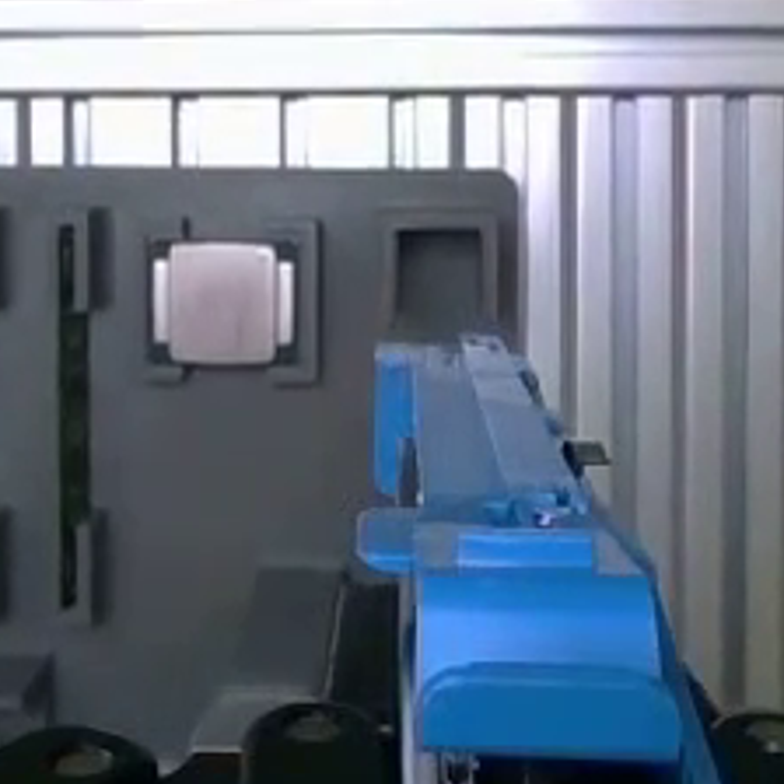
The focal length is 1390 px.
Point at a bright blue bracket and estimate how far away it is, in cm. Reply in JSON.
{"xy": [544, 656], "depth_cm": 11.4}
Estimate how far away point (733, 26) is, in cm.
49.6
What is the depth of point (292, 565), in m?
0.493
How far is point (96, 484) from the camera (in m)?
0.493
